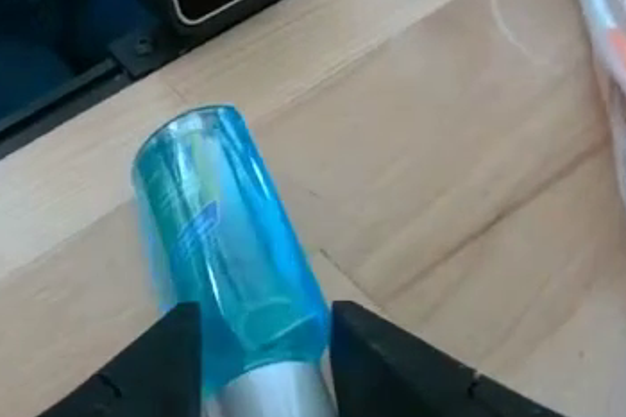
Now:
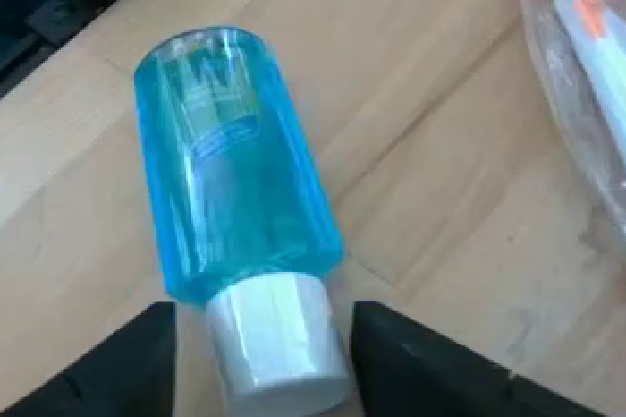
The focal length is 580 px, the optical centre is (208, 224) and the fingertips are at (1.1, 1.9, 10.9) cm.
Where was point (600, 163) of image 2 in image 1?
out of view
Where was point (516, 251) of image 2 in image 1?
[586, 368]
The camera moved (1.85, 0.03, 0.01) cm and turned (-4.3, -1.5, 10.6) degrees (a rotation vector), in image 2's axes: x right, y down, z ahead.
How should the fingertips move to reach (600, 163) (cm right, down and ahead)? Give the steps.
Match in image 1: out of view, so can't triangulate
Estimated depth ≈ 10.3 cm
Right of the camera = (x - centre x) · depth / focal length = (600 - 208) · 10.3 / 580 = 7.0 cm
Down from the camera = (y - centre y) · depth / focal length = (163 - 224) · 10.3 / 580 = -1.1 cm
Offset = (right, down, depth) - fingertips = (7.0, -1.1, 10.3) - (1.1, 1.9, 10.9) = (5.9, -3.0, -0.6) cm
If I closed now, would that point be between the fingertips? no
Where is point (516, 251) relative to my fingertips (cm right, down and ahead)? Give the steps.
Match in image 1: (586, 368)
Lens distortion: small
Without the rotation = (586, 368) rotated by (4.3, 1.5, -10.6) degrees = (620, 252)
Shift in x = 620 - 516 = 104 px
Pixels from centre = 620 - 208 = 412 px
Depth = (focal length · move right - pixels from centre · move ahead) / shift = (580 · 1.85 - 412 · 0.01) / 104 = (1073 - 4.12) / 104 = 1068.88 / 104 = 10.3 cm
Right of the camera = (x - centre x) · depth / focal length = (516 - 208) · 10.3 / 580 = 5.5 cm
Down from the camera = (y - centre y) · depth / focal length = (251 - 224) · 10.3 / 580 = 0.5 cm
Offset = (right, down, depth) - fingertips = (5.5, 0.5, 10.3) - (1.1, 1.9, 10.9) = (4.4, -1.4, -0.6) cm
If I closed now, would that point be between the fingertips? maybe
